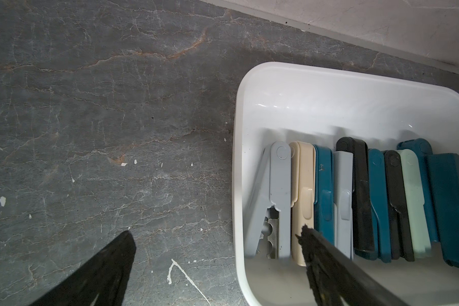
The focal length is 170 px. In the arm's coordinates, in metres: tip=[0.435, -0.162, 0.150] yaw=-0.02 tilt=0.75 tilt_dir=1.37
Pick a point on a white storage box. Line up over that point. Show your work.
White storage box: pixel (315, 105)
Going straight down, the gripper lands at: (201, 215)
Gap right in the image ≈ 0.172 m
Gap up in the image ≈ 0.150 m
Image right, in the arm's axes = (cos(yaw), sin(yaw)) = (cos(-0.02), sin(-0.02)) = (1.000, -0.020)
Image up, in the arm's axes = (-sin(yaw), cos(yaw)) = (0.020, 1.000)
Move = gap right × image right + gap up × image up = 0.172 × (1.000, -0.020) + 0.150 × (0.020, 1.000) = (0.175, 0.147) m
New position = tip + move = (0.435, -0.162) + (0.175, 0.147) = (0.610, -0.015) m
Distance to move = √(0.175² + 0.147²) = 0.229 m
Already lined up (within 0.02 m)? 0.229 ≥ 0.02, so no
